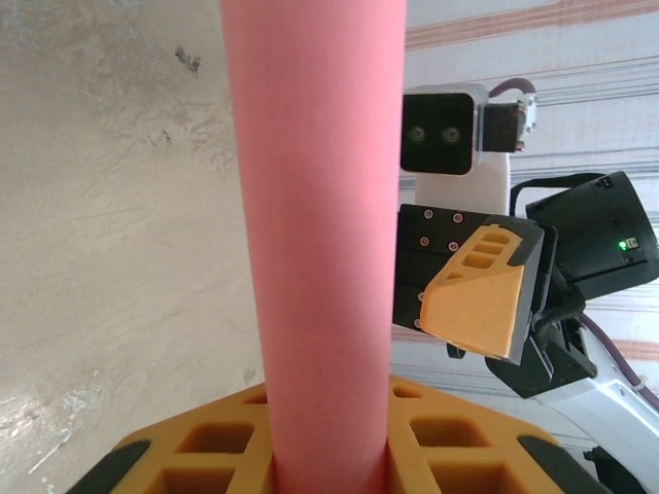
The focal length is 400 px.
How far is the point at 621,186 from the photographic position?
0.228 meters

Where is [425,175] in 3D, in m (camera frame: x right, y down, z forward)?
(0.054, -0.037, 0.214)

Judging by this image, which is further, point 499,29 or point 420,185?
point 499,29

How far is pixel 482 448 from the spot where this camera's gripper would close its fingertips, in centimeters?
4.0

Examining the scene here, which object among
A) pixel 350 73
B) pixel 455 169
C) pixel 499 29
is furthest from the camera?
pixel 499 29

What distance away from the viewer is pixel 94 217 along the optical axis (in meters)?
0.254

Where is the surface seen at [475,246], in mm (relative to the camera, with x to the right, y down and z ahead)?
(60, 1, 159)

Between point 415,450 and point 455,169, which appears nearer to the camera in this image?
point 415,450

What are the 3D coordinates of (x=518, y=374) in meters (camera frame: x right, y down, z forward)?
(0.136, 0.091, 0.280)

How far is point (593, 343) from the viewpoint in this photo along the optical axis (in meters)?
0.321

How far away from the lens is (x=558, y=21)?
0.541 m

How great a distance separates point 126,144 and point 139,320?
12.5cm

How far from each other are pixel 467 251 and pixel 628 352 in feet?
2.078

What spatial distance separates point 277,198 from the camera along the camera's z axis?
45mm

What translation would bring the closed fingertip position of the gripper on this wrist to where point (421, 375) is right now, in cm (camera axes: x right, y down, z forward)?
(19.3, 22.8, 71.1)

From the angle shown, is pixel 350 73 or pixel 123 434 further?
pixel 123 434

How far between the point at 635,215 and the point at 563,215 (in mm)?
35

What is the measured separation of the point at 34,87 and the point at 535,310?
28.5cm

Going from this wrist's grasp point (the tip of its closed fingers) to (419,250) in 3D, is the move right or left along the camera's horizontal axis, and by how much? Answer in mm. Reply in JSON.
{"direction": "right", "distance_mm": 49}

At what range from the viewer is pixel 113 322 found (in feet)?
0.878

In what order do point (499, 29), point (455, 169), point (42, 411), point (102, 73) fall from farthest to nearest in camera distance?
point (499, 29), point (102, 73), point (42, 411), point (455, 169)

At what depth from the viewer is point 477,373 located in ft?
2.454

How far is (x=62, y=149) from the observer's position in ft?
0.767

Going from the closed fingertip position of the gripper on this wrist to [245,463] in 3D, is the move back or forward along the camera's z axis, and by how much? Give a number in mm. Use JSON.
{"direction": "back", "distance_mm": 36}

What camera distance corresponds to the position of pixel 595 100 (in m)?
0.556

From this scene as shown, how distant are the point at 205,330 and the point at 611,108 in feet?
1.981

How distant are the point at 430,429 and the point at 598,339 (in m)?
0.335
